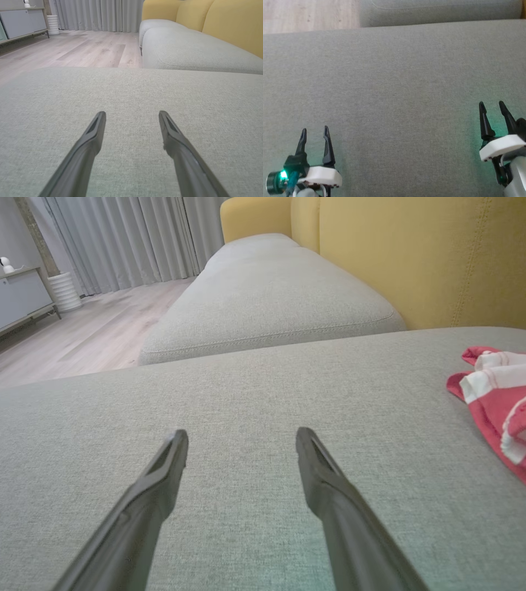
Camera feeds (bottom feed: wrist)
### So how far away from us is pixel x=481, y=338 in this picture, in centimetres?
Looks like 33.6 centimetres.

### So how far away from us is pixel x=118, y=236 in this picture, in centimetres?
Looks like 315.0 centimetres.

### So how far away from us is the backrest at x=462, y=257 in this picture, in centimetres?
Looks like 45.2 centimetres.

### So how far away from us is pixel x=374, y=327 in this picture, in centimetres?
Looks like 52.3 centimetres.

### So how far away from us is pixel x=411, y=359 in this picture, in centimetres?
Looks like 29.3 centimetres.

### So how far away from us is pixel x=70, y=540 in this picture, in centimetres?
Looks like 14.6 centimetres.

